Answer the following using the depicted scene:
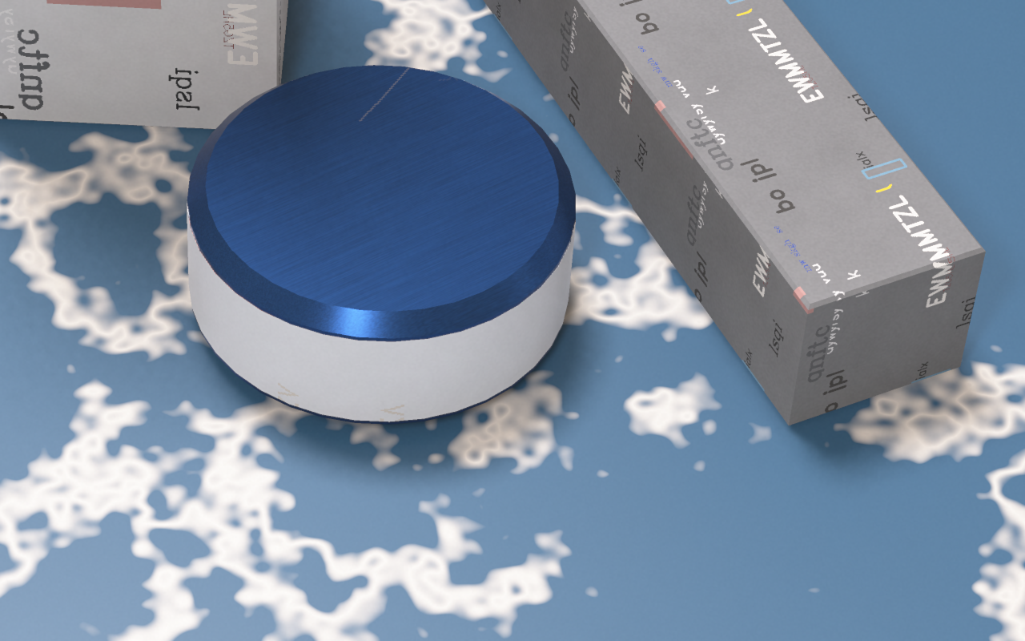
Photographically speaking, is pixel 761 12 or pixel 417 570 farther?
pixel 761 12

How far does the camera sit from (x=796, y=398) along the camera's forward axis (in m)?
0.725

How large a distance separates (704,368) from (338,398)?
8.5 cm

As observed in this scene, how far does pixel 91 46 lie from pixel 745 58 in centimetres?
15.0

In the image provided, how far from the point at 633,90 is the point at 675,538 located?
10.9 cm

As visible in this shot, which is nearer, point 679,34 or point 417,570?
point 417,570

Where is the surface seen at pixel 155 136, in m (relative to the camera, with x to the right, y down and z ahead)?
(-0.084, -0.043, 0.784)

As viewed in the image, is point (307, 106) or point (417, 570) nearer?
point (417, 570)

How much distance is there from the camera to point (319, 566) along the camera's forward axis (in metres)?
0.697

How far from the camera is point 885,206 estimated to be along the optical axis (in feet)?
2.382

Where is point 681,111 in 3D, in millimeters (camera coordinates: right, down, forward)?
(38, -46, 744)

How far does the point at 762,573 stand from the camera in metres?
0.702

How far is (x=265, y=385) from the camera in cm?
72.2

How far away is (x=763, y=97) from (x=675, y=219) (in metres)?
0.034

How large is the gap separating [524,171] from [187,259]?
82 millimetres

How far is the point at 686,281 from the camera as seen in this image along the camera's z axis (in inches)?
29.87

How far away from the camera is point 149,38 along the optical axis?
76.6cm

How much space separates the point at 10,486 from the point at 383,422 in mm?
81

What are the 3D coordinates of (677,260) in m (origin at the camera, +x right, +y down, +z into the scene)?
(0.038, -0.014, 0.760)

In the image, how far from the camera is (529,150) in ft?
2.418

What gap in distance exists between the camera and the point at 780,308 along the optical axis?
0.717 meters
